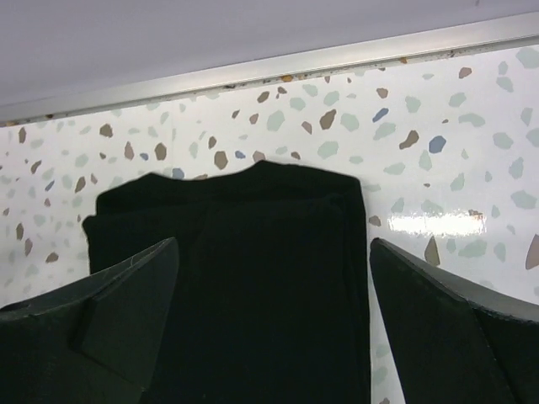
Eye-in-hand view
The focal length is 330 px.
Operator: Relative to the gripper, how far over to the left or right is the metal strip @ (514, 31)?
(a) right: 19.5 centimetres
(b) left: 19.5 centimetres
Robot: a
Operator: Looking at the image, how far left or right of the fingertips is the black cloth @ (268, 321)? Use centimeters.
Robot: left: 0.6 centimetres
Operator: the depth at the metal strip @ (514, 31)?
(a) 46.1 centimetres
(b) 26.7 centimetres
Robot: b
Operator: From the camera, how far is the black cloth @ (268, 321)?
(a) 14.3 centimetres
(b) 61.4 centimetres
(c) 29.6 centimetres
Robot: c
